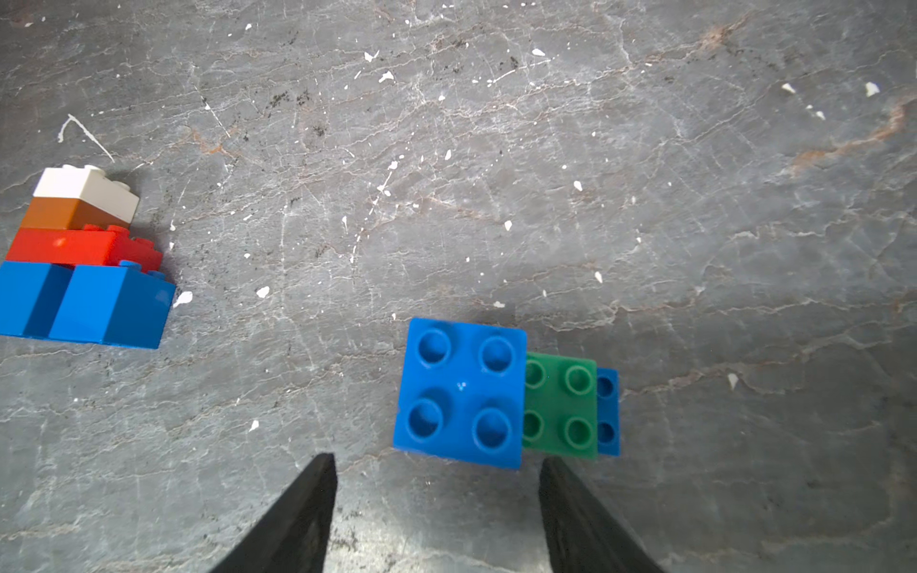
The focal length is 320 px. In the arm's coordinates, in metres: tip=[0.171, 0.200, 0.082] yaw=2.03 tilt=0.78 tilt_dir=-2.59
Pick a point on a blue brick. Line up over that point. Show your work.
Blue brick: pixel (462, 392)
Spot straight below the gripper: (456, 439)
Gap right in the image ≈ 0.007 m
Gap up in the image ≈ 0.020 m
Image right, in the arm's axes = (cos(yaw), sin(yaw)) = (cos(2.03), sin(2.03)) = (-0.443, 0.896)
Image up, in the arm's axes = (-sin(yaw), cos(yaw)) = (-0.896, -0.443)
Move = gap right × image right + gap up × image up = 0.007 × (-0.443, 0.896) + 0.020 × (-0.896, -0.443) = (-0.021, -0.003) m
Goal = tip + move = (0.171, 0.200) + (-0.021, -0.003) = (0.150, 0.197) m
Length of the move = √((-0.021)² + (-0.003)²) = 0.021 m
Lined up to begin with (within 0.02 m)? 0.021 ≥ 0.02, so no
